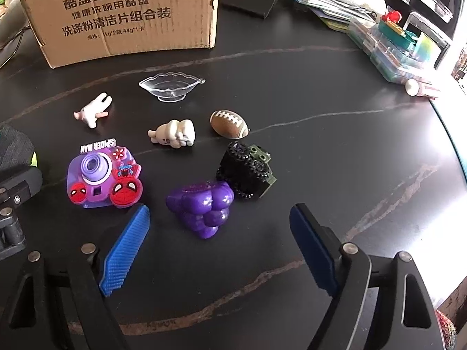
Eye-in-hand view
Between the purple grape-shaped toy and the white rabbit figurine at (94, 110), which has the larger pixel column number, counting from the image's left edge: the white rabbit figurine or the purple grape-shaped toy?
The purple grape-shaped toy
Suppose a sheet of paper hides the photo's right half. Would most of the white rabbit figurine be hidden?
No
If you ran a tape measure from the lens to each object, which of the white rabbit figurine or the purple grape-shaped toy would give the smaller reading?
The purple grape-shaped toy
